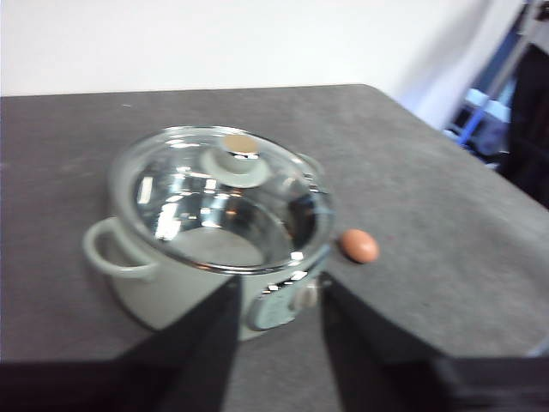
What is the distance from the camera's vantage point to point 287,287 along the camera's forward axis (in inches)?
14.52

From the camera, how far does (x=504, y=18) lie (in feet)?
4.301

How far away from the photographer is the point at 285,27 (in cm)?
88.6

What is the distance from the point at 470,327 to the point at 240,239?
1.117 feet

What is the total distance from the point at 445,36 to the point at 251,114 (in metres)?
0.761

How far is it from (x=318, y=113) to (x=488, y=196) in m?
0.410

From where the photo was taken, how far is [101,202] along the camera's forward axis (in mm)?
536

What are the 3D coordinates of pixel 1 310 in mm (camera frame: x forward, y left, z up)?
(392, 281, -105)

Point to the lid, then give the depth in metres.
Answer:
(219, 193), 0.507 metres

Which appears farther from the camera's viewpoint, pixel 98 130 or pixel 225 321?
pixel 98 130

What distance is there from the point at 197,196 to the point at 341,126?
0.495 m

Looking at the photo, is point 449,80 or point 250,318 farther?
point 449,80

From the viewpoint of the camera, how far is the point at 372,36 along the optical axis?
1044 mm

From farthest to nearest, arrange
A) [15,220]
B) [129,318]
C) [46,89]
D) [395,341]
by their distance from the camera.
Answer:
[46,89]
[15,220]
[129,318]
[395,341]

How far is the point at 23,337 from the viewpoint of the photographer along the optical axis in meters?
0.379

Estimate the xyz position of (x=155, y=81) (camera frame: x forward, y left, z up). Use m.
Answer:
(0.810, 0.259, 0.258)

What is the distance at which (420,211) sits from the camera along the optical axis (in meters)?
0.719

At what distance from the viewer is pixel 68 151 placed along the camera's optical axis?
0.597 meters

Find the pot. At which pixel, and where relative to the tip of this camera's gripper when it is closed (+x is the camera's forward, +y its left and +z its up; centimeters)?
[172, 284], offset (21.2, 9.6, -4.2)
